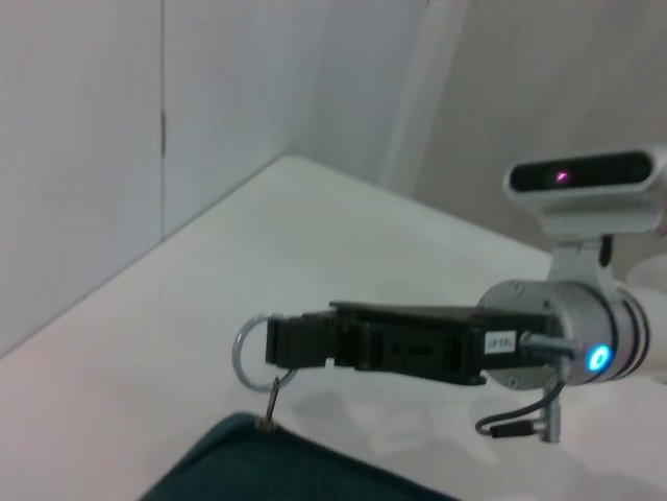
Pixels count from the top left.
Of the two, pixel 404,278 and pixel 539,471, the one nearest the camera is pixel 539,471.
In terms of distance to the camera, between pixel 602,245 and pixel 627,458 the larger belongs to pixel 627,458.
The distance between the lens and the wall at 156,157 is 57.0 cm.
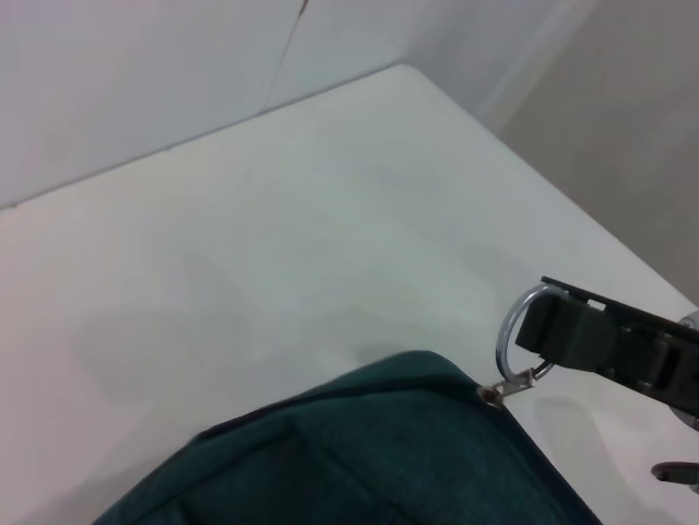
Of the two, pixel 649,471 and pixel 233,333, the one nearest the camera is pixel 233,333.
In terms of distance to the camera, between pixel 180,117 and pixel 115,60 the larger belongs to pixel 180,117.
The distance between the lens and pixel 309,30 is 55.0 cm.
